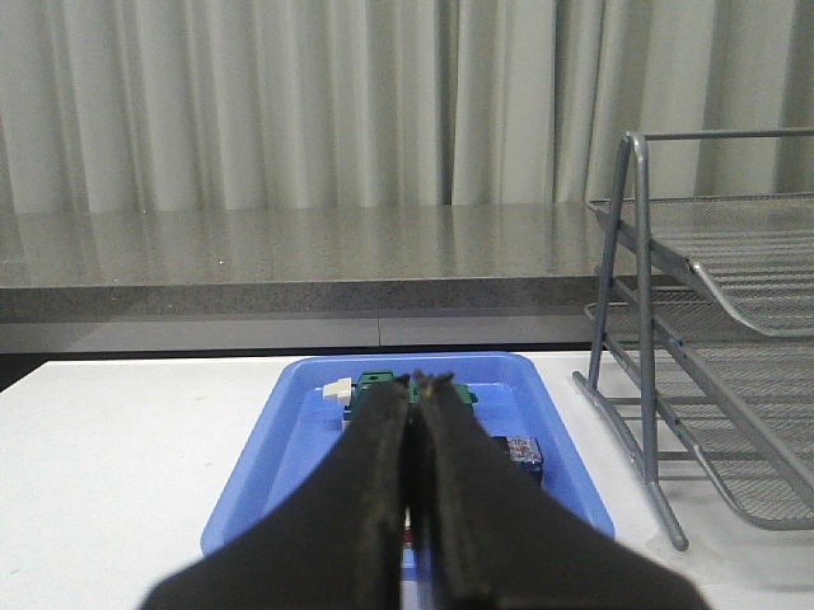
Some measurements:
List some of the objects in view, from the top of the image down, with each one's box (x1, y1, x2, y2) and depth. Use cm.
blue plastic tray: [201, 352, 614, 554]; 59.3 cm
green plastic object: [343, 370, 478, 426]; 58.9 cm
white plastic part: [323, 377, 352, 407]; 57.9 cm

